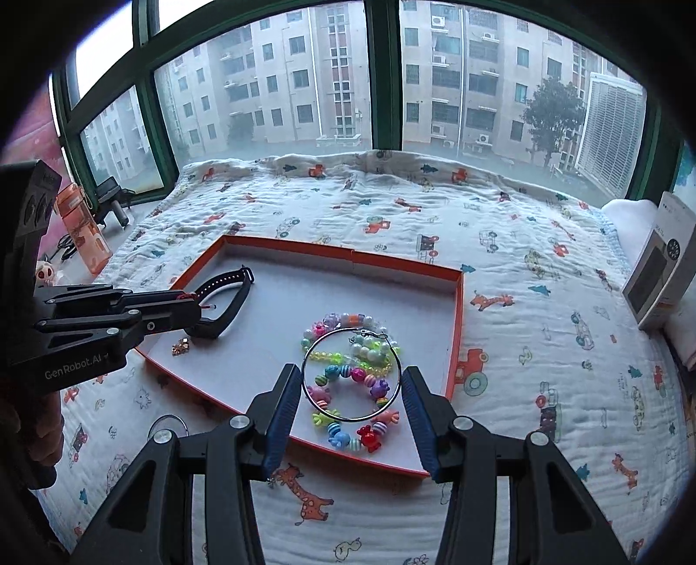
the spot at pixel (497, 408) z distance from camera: 0.18 m
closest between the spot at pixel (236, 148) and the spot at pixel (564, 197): the spot at pixel (564, 197)
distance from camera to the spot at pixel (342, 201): 0.41 m
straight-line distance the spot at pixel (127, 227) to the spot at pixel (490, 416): 0.87 m
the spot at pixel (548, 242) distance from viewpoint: 0.32 m
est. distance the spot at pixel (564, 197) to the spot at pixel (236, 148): 0.74 m
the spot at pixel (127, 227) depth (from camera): 0.54 m
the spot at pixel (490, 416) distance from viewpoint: 0.18 m
